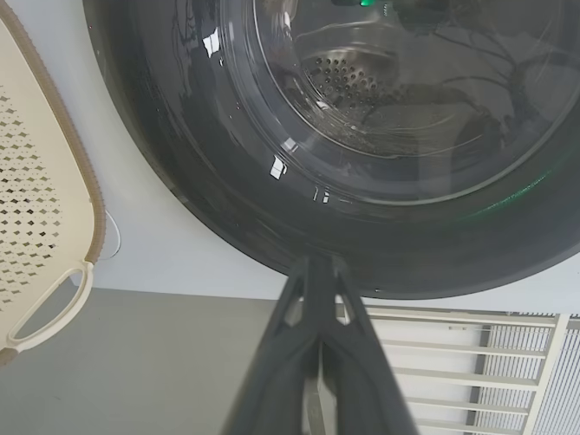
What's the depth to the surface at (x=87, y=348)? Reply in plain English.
The surface at (x=87, y=348) is at a depth of 62.4 cm.
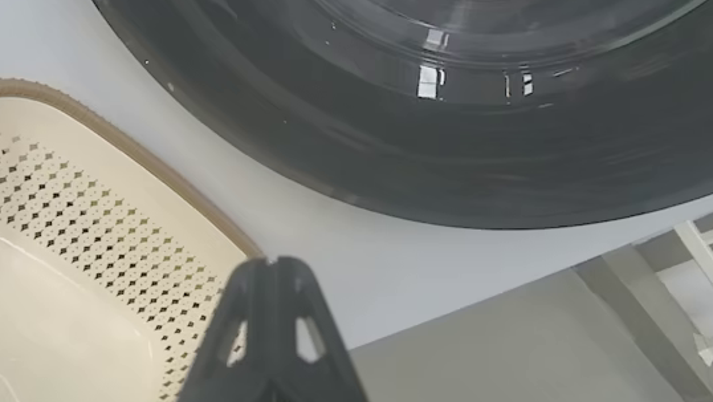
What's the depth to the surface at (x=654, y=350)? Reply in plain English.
The surface at (x=654, y=350) is at a depth of 156.7 cm.
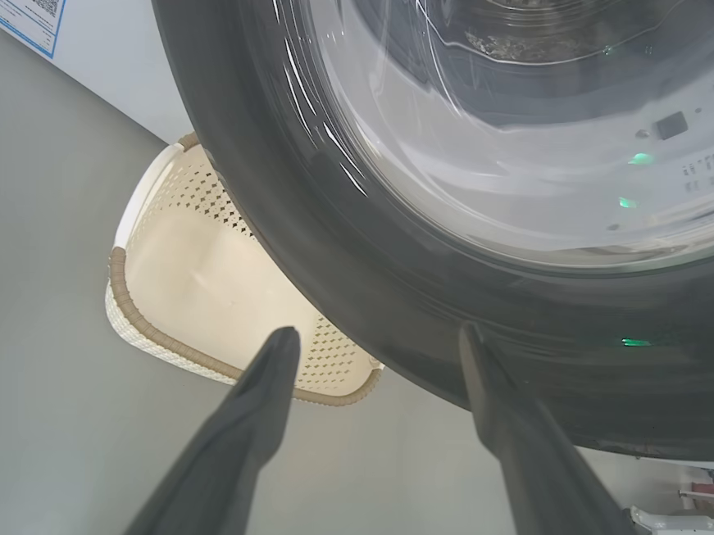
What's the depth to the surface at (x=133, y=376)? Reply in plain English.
The surface at (x=133, y=376) is at a depth of 40.1 cm.
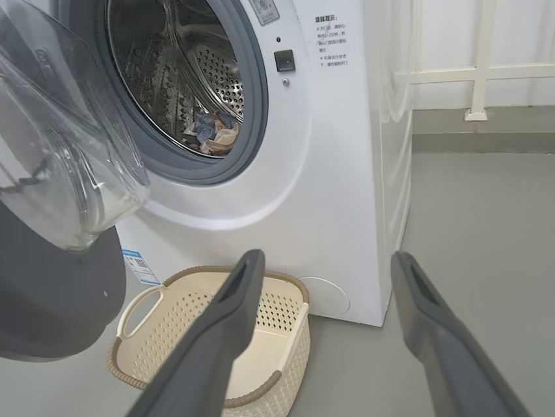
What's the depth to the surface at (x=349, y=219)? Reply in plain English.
The surface at (x=349, y=219) is at a depth of 40.9 cm.
